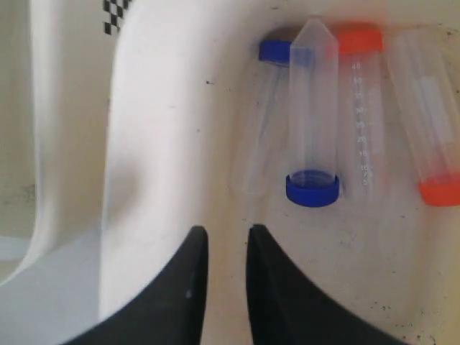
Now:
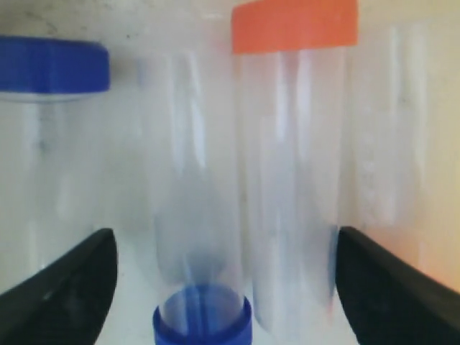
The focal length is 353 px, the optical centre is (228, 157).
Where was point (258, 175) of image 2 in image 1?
[368, 118]
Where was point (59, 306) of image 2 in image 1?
on the gripper
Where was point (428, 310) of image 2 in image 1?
on the gripper
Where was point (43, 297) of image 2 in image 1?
on the gripper
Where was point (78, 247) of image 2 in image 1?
on the gripper
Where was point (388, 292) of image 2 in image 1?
on the gripper
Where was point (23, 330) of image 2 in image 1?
on the gripper
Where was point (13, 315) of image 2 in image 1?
on the gripper
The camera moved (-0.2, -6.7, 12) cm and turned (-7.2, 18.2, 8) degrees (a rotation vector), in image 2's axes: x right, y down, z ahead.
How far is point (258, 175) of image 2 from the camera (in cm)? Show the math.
Same point in image 1: (368, 118)
Lens distortion: small
With the camera's turn undone = (368, 118) rotated by (7.2, -18.2, -8) degrees = (242, 65)
Disparity in y = 65 - 175 = -110 px
Pixels from centre = 65 - 157 = -92 px
Depth = (focal length * move down - pixels from centre * move ahead) / disparity = (353 * (-6.7) - (-92) * 12) / (-110) = (-2365.1 - (-1104)) / (-110) = -1261.1 / (-110) = 11.5 cm
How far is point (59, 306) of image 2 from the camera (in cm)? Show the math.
Same point in image 1: it moves with the camera, so can't triangulate
Depth ~ 8.1 cm
